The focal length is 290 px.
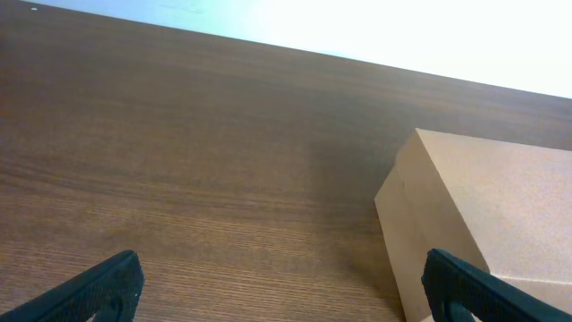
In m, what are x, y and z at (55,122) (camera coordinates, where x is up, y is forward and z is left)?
(0.044, 0.327, 0.263)

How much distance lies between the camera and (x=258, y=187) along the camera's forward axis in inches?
12.22

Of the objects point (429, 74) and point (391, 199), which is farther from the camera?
point (429, 74)

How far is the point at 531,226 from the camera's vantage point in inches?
7.44

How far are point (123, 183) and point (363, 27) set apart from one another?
1.640 feet

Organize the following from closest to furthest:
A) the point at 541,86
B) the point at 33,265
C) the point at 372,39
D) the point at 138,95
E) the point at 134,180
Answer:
the point at 33,265
the point at 134,180
the point at 138,95
the point at 372,39
the point at 541,86

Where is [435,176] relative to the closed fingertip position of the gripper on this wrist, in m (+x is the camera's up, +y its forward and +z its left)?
(0.022, 0.121, -0.112)

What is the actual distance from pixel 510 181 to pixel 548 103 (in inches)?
21.85

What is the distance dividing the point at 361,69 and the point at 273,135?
0.29 m

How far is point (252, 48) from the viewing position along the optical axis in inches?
21.83

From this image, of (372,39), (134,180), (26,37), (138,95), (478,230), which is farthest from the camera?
(372,39)

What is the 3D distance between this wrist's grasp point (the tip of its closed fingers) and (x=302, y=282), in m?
0.16

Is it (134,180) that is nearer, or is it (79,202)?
(79,202)

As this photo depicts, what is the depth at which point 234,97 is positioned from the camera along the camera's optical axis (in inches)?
16.71

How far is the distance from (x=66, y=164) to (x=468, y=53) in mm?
700

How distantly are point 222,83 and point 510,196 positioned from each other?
38.3cm

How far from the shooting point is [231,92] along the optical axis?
1.422ft

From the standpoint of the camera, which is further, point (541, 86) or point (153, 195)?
point (541, 86)

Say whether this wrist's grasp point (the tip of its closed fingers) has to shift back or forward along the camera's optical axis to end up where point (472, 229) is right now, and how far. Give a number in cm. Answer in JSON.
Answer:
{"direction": "forward", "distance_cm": 8.3}

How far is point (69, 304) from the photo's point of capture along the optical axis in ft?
0.21

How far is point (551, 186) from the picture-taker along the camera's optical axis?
224 millimetres

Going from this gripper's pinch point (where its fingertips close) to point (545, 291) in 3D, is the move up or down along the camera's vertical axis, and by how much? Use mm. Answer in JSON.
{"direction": "down", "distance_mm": 41}

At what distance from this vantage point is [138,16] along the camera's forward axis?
0.55 m

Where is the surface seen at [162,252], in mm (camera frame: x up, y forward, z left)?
(-76, 241, 104)

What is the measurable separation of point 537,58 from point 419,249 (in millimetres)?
616

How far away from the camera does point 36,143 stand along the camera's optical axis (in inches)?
11.84

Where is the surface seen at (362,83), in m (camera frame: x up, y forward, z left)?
(0.142, 0.527, -0.137)
